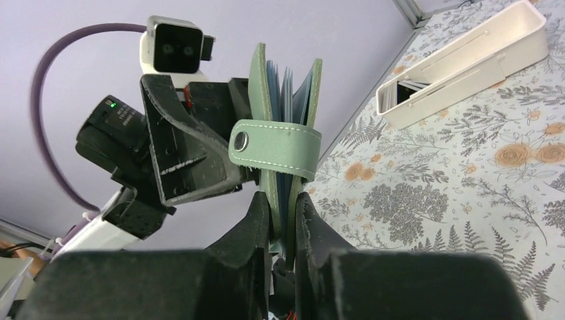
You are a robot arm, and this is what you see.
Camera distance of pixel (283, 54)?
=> It's 72.3 cm away.
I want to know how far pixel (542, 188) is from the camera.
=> Estimated at 33.7 cm.
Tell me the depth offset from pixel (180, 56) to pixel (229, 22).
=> Pixel (229, 22) is 40.1 cm farther back.
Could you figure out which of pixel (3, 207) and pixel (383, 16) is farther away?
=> Pixel (383, 16) is further.
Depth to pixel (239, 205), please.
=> I'd estimate 77.8 cm.
